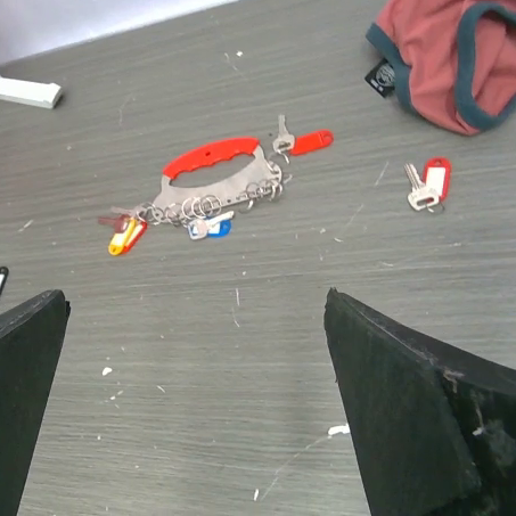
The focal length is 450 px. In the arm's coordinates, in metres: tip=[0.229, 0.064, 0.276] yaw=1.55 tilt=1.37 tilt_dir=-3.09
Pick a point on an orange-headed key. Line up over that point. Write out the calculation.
Orange-headed key: pixel (120, 222)
Where the gripper would land: (310, 408)
Error right in the image ≈ -0.190 m
Error up in the image ≈ 0.214 m
Image right, in the arm's axes = (cos(yaw), sin(yaw)) = (cos(1.55), sin(1.55)) = (0.021, 1.000)
Image up, in the arm's axes = (-sin(yaw), cos(yaw)) = (-1.000, 0.021)
Move = error right * image right + error up * image up = -0.190 * (0.021, 1.000) + 0.214 * (-1.000, 0.021) = (-0.218, -0.186) m
New position = tip + move = (0.229, 0.064) + (-0.218, -0.186) = (0.011, -0.122) m
Distance to move = sqrt((-0.218)^2 + (-0.186)^2) = 0.287 m
Lined up to begin with (within 0.02 m)? 0.287 >= 0.02, so no
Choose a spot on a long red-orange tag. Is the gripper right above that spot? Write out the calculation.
Long red-orange tag: pixel (312, 141)
Where the gripper would land: (310, 408)
Error right in the image ≈ 0.035 m
Error up in the image ≈ 0.269 m
Image right, in the arm's axes = (cos(yaw), sin(yaw)) = (cos(1.55), sin(1.55)) = (0.021, 1.000)
Image up, in the arm's axes = (-sin(yaw), cos(yaw)) = (-1.000, 0.021)
Move = error right * image right + error up * image up = 0.035 * (0.021, 1.000) + 0.269 * (-1.000, 0.021) = (-0.268, 0.041) m
New position = tip + move = (0.229, 0.064) + (-0.268, 0.041) = (-0.039, 0.105) m
Distance to move = sqrt((-0.268)^2 + 0.041^2) = 0.271 m
Lined up (within 0.02 m)? 0.271 >= 0.02, so no
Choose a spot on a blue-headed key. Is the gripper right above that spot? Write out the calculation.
Blue-headed key: pixel (214, 228)
Where the gripper would land: (310, 408)
Error right in the image ≈ -0.078 m
Error up in the image ≈ 0.186 m
Image right, in the arm's axes = (cos(yaw), sin(yaw)) = (cos(1.55), sin(1.55)) = (0.021, 1.000)
Image up, in the arm's axes = (-sin(yaw), cos(yaw)) = (-1.000, 0.021)
Move = error right * image right + error up * image up = -0.078 * (0.021, 1.000) + 0.186 * (-1.000, 0.021) = (-0.188, -0.074) m
New position = tip + move = (0.229, 0.064) + (-0.188, -0.074) = (0.041, -0.010) m
Distance to move = sqrt((-0.188)^2 + (-0.074)^2) = 0.202 m
Lined up (within 0.02 m)? 0.202 >= 0.02, so no
